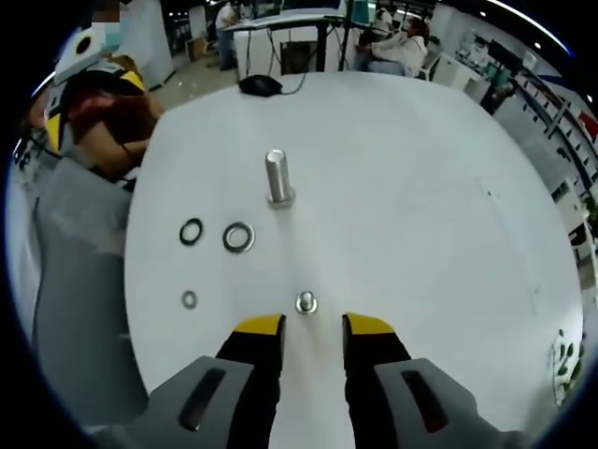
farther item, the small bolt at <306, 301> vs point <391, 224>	Point <391, 224>.
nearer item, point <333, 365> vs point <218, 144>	Point <333, 365>.
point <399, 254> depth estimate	7.7 inches.
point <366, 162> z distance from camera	10.0 inches.
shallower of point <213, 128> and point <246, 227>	Point <246, 227>.
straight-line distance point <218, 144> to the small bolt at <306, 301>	10.4 inches.
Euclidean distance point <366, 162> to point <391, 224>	3.9 inches.
